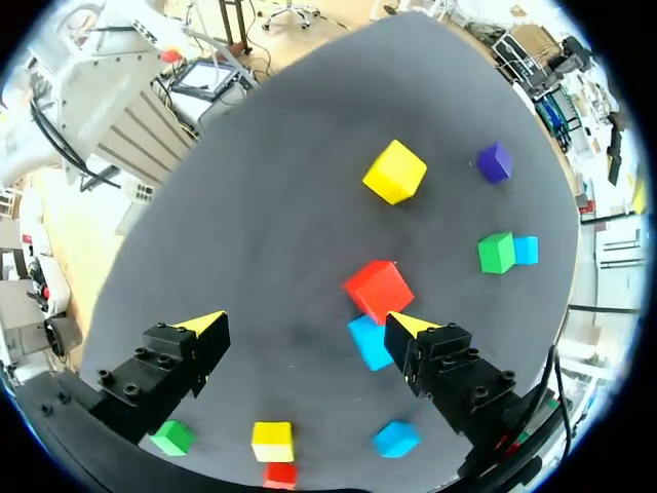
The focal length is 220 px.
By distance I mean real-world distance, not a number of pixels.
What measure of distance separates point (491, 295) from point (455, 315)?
0.06 meters

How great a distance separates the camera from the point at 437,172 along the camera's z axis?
6.37 inches

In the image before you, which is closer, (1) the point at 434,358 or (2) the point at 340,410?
(1) the point at 434,358

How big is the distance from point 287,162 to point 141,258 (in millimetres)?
141

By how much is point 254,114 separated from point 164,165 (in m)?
0.39

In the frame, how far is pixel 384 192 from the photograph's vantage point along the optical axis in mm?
147

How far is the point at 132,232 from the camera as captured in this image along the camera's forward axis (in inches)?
5.25

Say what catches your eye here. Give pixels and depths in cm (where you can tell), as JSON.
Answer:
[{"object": "blue cube", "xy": [369, 342], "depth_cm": 11.9}, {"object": "red cube", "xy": [280, 475]}]

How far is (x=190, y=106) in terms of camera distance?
55.7cm

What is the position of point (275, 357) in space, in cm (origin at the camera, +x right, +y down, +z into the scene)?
(-2.9, 8.6, 14.0)

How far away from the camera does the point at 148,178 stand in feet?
1.20

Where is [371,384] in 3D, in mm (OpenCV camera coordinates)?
(46, 119, 145)

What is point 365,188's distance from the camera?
0.15m

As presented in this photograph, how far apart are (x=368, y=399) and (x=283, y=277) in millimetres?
128

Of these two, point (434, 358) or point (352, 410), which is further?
point (352, 410)

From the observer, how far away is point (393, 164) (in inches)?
4.95

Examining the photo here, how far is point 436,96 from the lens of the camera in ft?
0.56
